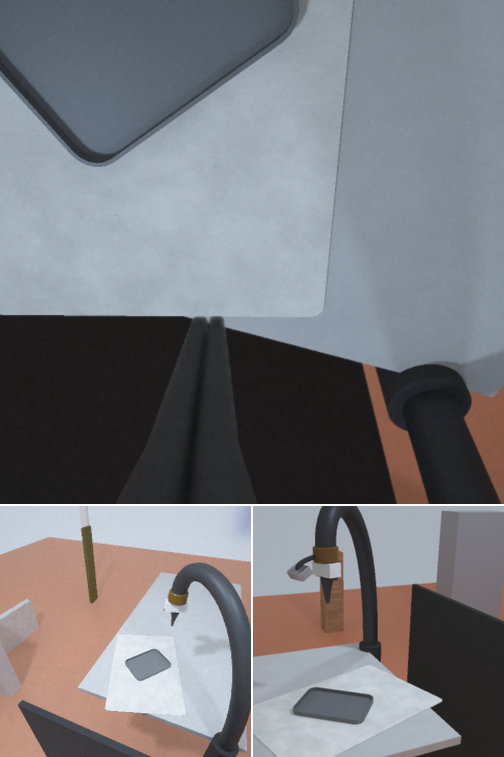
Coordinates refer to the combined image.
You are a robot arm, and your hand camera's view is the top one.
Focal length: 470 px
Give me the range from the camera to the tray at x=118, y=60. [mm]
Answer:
350
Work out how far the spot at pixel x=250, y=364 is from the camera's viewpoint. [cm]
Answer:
81.5
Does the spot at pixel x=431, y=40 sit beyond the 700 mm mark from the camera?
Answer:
No
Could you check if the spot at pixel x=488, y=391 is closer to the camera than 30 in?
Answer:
Yes
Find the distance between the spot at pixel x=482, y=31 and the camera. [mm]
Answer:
342
